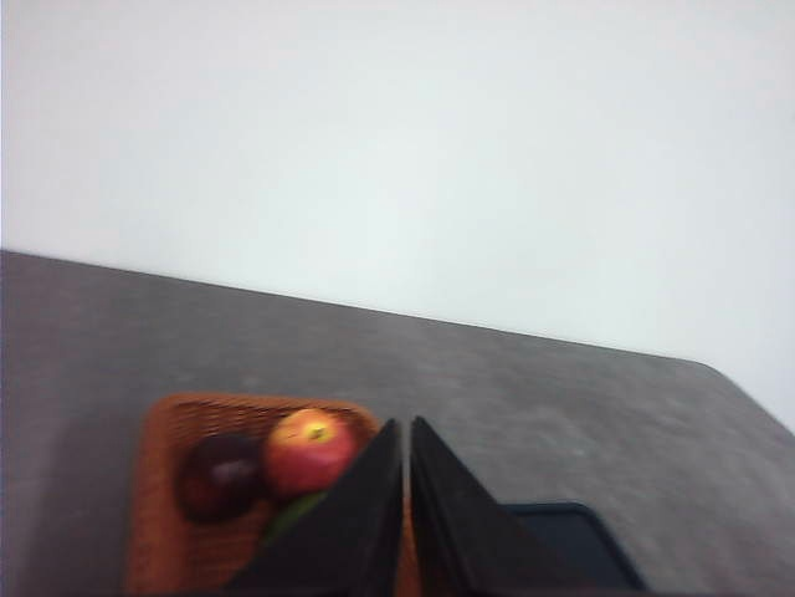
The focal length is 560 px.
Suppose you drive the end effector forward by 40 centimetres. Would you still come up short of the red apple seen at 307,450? no
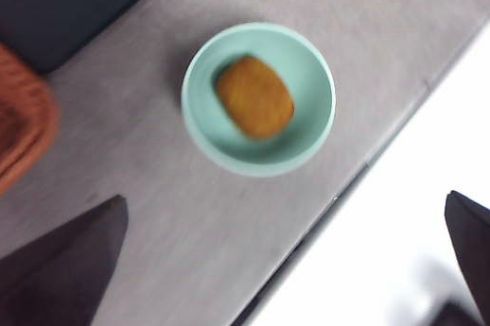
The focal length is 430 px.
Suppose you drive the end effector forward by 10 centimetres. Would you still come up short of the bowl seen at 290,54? yes
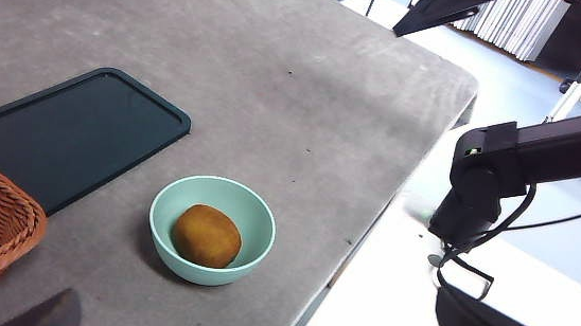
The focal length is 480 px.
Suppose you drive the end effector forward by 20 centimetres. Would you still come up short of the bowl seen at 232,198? yes
